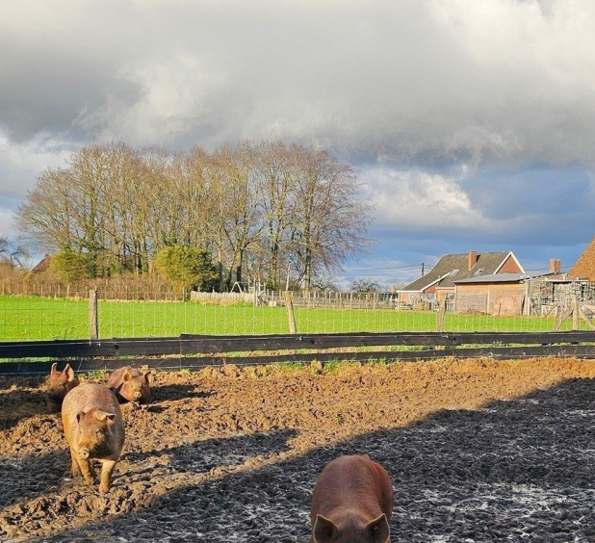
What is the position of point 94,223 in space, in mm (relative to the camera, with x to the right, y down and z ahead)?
(-14997, -3497, 60506)

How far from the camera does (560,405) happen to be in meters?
13.4

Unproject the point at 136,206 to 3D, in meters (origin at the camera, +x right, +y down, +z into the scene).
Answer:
(-11.77, -4.73, 59.55)

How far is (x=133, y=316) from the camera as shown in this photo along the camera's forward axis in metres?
36.6

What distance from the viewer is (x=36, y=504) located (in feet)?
23.4

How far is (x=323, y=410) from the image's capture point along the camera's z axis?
12.5 metres

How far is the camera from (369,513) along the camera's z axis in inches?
185

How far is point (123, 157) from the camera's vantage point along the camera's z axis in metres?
59.6

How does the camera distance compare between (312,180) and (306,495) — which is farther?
(312,180)

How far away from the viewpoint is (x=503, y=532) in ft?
20.8

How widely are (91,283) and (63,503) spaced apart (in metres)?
50.6

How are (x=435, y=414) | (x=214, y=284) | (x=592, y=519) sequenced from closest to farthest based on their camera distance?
(x=592, y=519)
(x=435, y=414)
(x=214, y=284)

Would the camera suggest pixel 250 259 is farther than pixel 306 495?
Yes

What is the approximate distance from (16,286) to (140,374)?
47.4 metres

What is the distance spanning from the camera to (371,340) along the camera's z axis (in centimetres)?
1907

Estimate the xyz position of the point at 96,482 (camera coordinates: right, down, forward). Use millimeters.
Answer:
(-2009, 2127, 8066)

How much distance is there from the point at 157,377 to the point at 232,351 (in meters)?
2.72

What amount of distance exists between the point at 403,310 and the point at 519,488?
3866 centimetres

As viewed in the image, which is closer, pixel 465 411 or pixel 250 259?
pixel 465 411

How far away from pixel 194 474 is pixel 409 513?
252 centimetres

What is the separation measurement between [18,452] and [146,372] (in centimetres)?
398

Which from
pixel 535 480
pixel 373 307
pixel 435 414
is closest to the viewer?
pixel 535 480

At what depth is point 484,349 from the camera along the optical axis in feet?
64.3
